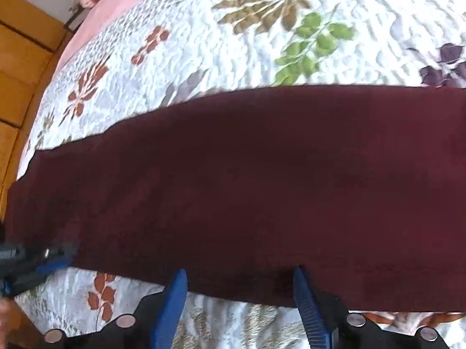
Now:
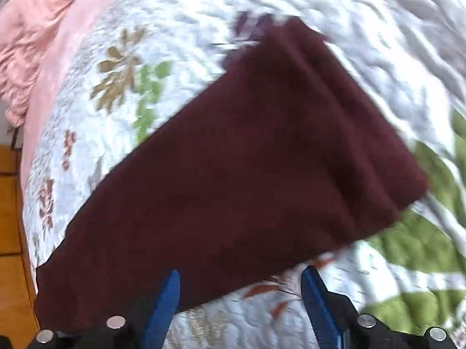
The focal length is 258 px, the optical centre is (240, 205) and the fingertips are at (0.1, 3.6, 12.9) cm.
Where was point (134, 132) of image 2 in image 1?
[274, 68]
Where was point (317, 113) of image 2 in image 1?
out of view
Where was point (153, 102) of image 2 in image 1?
[316, 53]
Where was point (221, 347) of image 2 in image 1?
out of view
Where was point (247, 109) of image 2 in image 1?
[452, 137]
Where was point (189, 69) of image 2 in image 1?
[379, 52]
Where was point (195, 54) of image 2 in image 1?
[389, 42]
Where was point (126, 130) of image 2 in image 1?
[259, 60]
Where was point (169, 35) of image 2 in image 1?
[359, 6]
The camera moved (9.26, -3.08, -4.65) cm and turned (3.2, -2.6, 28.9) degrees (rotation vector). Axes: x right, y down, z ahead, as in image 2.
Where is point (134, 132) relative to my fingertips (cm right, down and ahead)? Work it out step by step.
In image 1: (274, 68)
Lens distortion: too large to triangulate
Depth by eye ≈ 24.9 cm
Right of the camera ≈ -11.2 cm
Down from the camera ≈ -7.7 cm
From the fingertips = (right, down, depth) - fingertips = (-11.2, -7.7, 24.9) - (0.1, 3.6, 12.9) = (-11.3, -11.3, 12.0) cm
If I closed now, would that point be between the fingertips? no
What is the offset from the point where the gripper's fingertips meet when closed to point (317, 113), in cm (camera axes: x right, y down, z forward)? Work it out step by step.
In image 1: out of view, so can't triangulate
Depth by eye ≈ 13.1 cm
Right of the camera ≈ 4.2 cm
Down from the camera ≈ -5.1 cm
From the fingertips = (right, down, depth) - fingertips = (4.2, -5.1, 13.1) - (0.1, 3.6, 12.9) = (4.1, -8.7, 0.2) cm
If I closed now, would that point be between the fingertips? no
